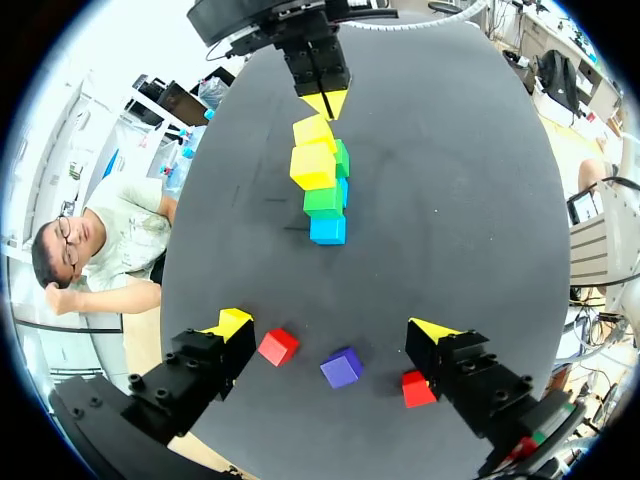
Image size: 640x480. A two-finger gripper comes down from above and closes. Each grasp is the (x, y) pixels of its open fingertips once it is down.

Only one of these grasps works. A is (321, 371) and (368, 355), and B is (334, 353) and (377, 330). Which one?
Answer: A

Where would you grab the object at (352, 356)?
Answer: [[314, 358], [376, 369]]

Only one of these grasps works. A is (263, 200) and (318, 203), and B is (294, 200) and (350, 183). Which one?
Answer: B

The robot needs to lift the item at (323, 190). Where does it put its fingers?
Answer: [[294, 196], [344, 127]]

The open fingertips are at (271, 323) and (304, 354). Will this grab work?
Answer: Yes

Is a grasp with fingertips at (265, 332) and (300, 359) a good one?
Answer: Yes

